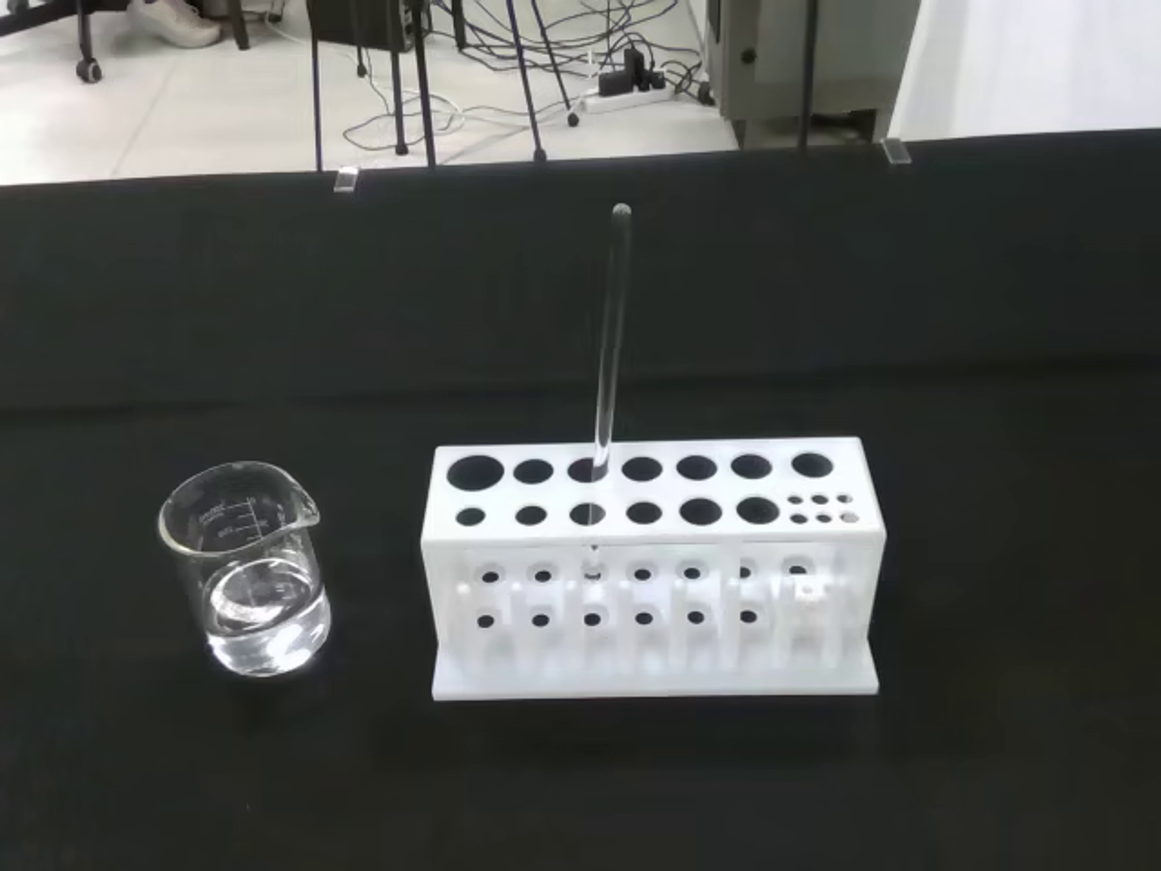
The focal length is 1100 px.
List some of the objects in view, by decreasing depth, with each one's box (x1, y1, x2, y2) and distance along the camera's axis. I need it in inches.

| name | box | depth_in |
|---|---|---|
| white power strip | [582, 85, 675, 114] | 112.1 |
| glass beaker | [158, 461, 330, 677] | 23.7 |
| white test tube rack | [423, 437, 885, 700] | 21.7 |
| glass stirring rod | [584, 203, 631, 579] | 19.3 |

